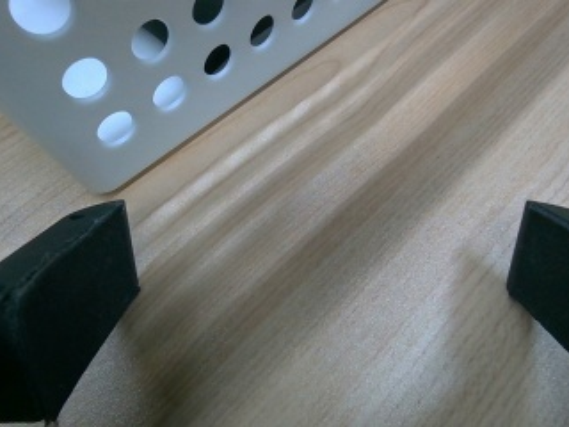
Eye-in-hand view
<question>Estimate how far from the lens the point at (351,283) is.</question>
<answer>I'd estimate 4.0 in.</answer>
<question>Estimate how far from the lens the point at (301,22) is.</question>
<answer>I'd estimate 4.9 in.</answer>
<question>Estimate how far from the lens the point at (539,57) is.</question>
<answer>I'd estimate 5.3 in.</answer>
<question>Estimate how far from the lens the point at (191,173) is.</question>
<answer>I'd estimate 4.6 in.</answer>
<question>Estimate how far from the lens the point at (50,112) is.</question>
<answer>I'd estimate 3.5 in.</answer>
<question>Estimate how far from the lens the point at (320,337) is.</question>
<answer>I'd estimate 3.8 in.</answer>
